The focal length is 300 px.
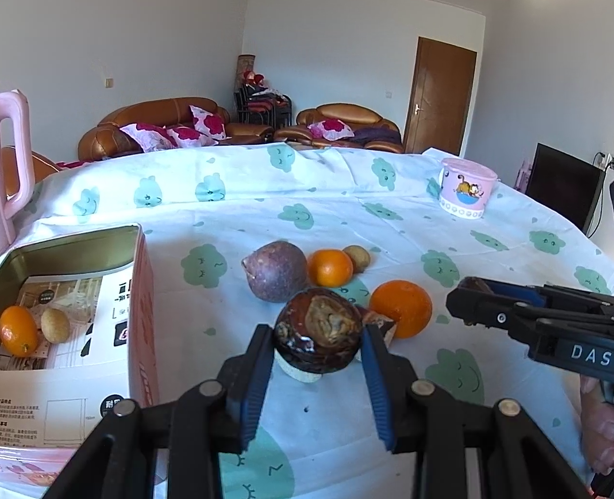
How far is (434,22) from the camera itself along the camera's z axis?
2983mm

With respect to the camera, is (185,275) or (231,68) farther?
(231,68)

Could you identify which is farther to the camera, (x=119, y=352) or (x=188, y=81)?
(x=188, y=81)

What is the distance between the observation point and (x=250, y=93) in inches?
139.58

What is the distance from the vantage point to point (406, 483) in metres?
0.108

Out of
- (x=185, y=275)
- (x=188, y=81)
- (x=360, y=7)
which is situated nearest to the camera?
(x=185, y=275)

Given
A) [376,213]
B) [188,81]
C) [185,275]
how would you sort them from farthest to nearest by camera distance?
[188,81] > [376,213] > [185,275]

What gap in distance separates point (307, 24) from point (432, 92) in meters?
2.088

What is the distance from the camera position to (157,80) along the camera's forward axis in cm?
243.8

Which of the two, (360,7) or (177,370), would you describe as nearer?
(177,370)

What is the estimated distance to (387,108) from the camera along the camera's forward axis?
374.4cm

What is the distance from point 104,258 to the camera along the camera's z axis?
227 millimetres

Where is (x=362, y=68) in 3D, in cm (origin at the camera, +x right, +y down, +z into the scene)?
(76.8, -257.6, 356.6)

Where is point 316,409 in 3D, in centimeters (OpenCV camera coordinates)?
(0.5, 9.1, 14.9)

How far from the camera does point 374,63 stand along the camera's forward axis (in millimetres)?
3498

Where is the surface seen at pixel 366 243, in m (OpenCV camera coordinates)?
(0.066, -0.007, 0.327)

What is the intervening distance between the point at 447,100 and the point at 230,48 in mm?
3226

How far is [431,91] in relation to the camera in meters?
3.492

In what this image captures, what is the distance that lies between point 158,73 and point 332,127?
2.098m

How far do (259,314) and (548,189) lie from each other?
2.089m

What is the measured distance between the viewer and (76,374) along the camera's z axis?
0.447ft

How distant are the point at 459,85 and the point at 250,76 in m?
2.974

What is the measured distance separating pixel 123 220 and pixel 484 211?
0.583 meters
